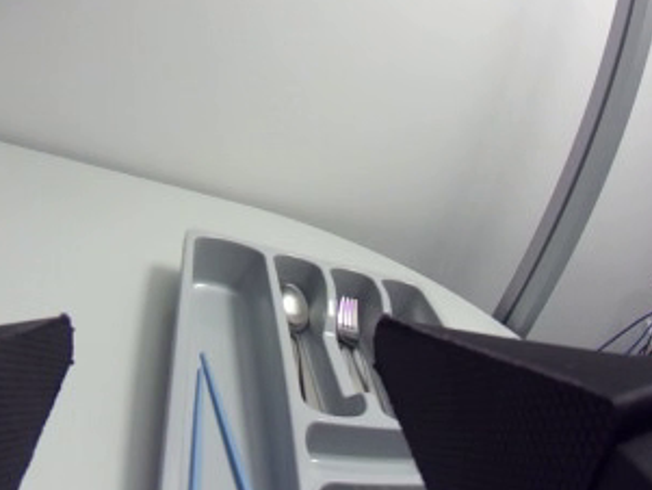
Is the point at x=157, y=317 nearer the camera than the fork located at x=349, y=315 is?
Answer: Yep
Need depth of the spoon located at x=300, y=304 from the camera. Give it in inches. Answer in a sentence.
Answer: The distance from the camera to the spoon located at x=300, y=304 is 20.3 in.
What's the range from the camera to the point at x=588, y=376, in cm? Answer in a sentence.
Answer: Along the camera's viewing axis, the point at x=588, y=376 is 5.5 cm out.
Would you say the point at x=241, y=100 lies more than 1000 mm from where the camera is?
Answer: Nope
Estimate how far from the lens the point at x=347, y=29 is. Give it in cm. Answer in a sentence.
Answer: The range from the camera to the point at x=347, y=29 is 72.2 cm.
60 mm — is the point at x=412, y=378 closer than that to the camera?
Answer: Nope
